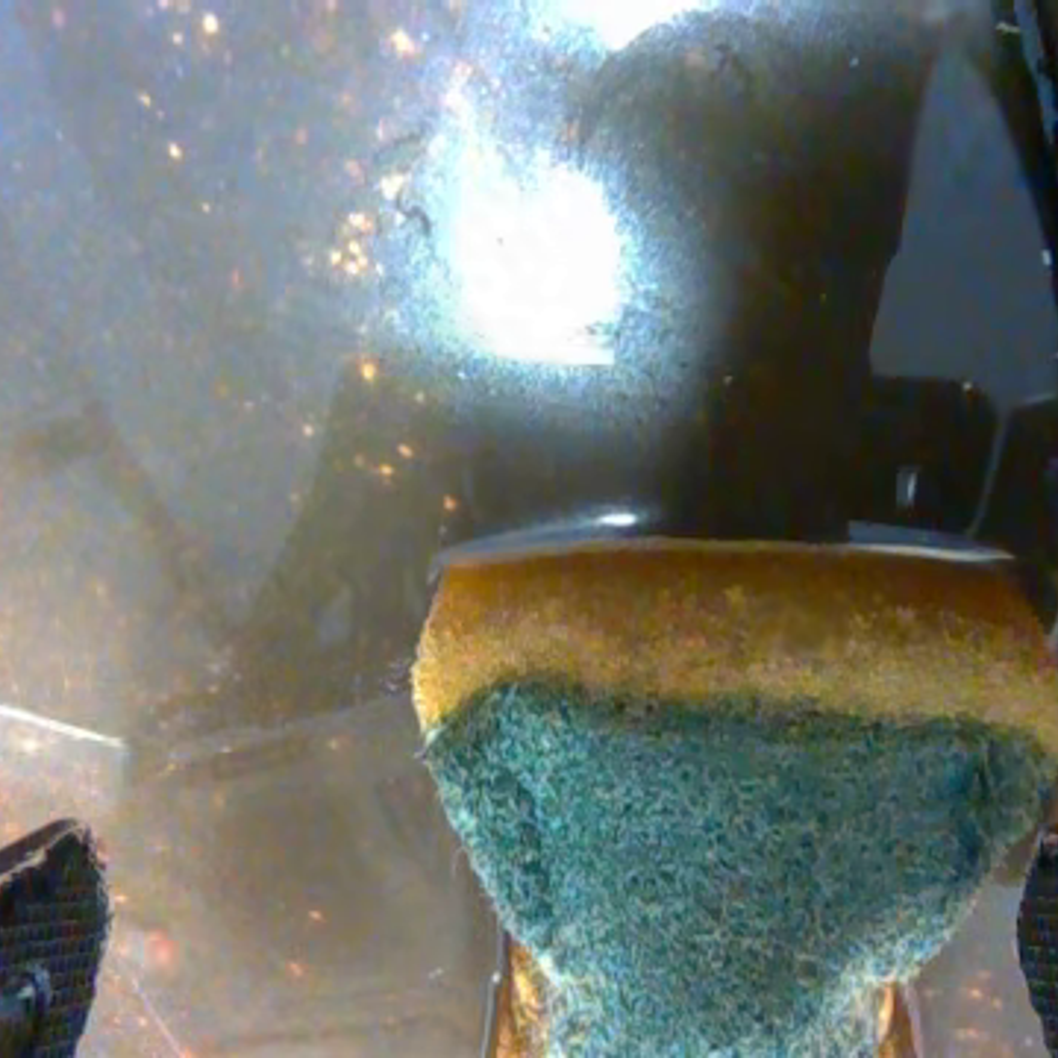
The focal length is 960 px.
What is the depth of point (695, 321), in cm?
8.6
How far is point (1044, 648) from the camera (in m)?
0.079
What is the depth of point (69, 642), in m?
0.109
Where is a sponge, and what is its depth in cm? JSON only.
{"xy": [747, 724], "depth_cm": 7.6}
